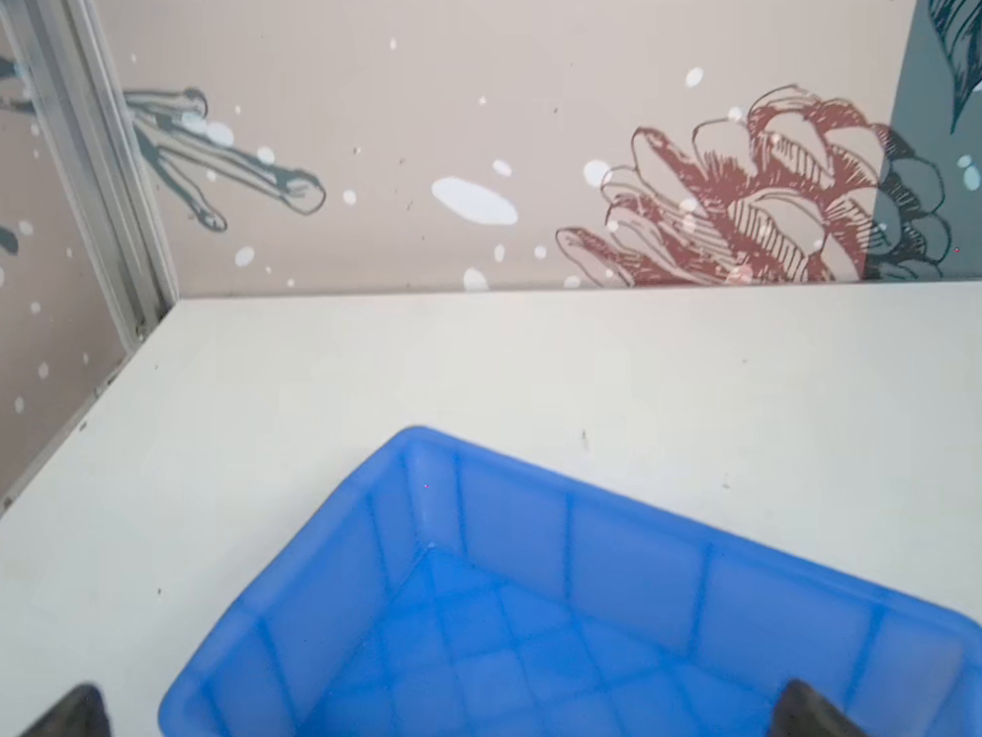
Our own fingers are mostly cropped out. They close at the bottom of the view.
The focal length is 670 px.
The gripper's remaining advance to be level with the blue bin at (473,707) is 0.09m.
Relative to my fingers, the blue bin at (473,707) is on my right.
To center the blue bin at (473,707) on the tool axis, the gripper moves 0.01m right and 0.13m down.
